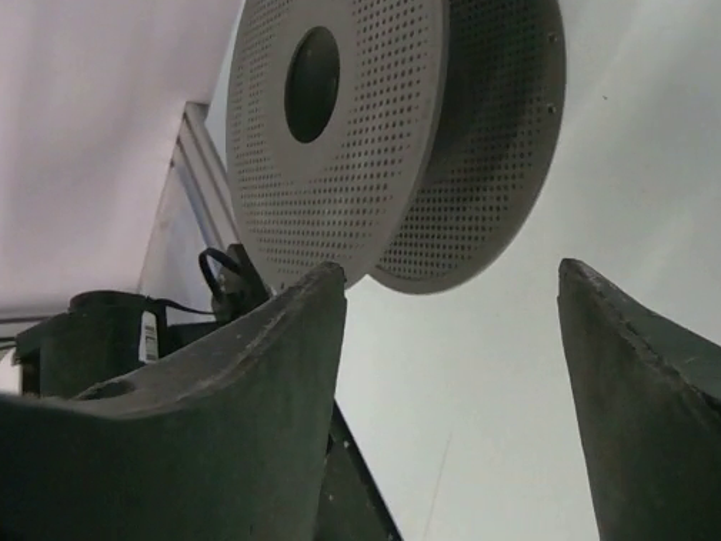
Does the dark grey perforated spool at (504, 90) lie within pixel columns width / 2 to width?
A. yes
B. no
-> A. yes
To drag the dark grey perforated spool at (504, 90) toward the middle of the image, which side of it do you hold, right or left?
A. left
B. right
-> A. left
